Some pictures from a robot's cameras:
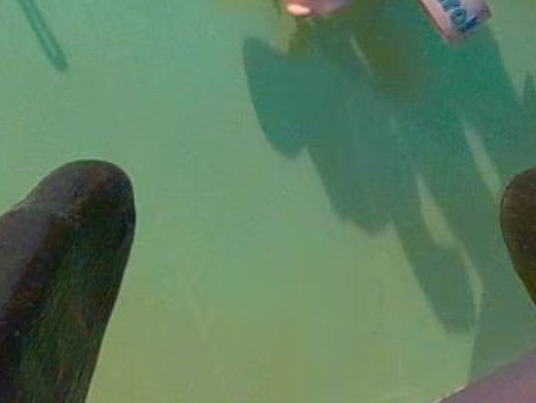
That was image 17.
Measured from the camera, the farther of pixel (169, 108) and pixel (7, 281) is pixel (169, 108).
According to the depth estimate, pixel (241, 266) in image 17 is 0.253 m from the camera.
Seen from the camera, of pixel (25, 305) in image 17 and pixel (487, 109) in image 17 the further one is pixel (487, 109) in image 17.
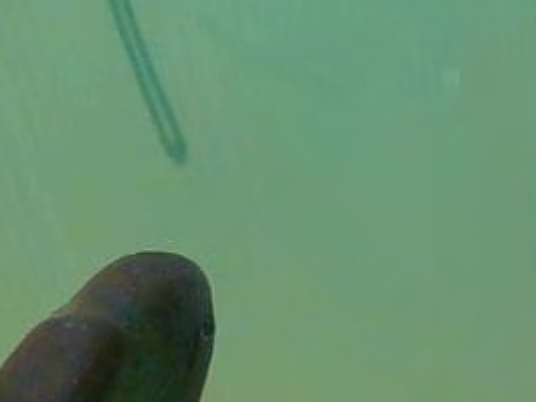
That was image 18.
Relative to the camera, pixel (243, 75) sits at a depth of 0.180 m.
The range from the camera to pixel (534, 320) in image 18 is 0.223 m.
